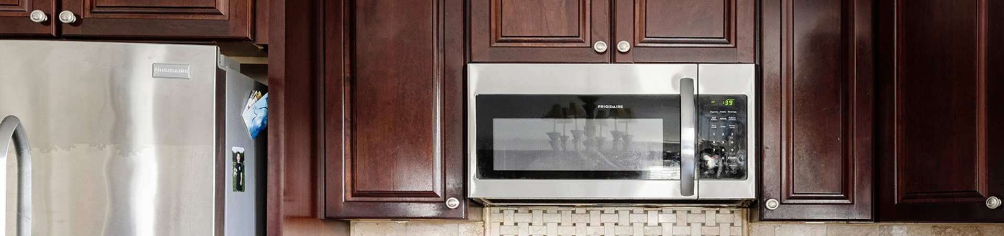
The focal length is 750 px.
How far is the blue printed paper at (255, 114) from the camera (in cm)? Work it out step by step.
Opposite edges: (254, 91), (253, 138)
Real size ≈ 10.5 cm
Apparent size = √((254 - 253)² + (138 - 91)²) = 47 px
Distance = focal length · real size / apparent size = 750 · 10.5 / 47 = 167.6 cm
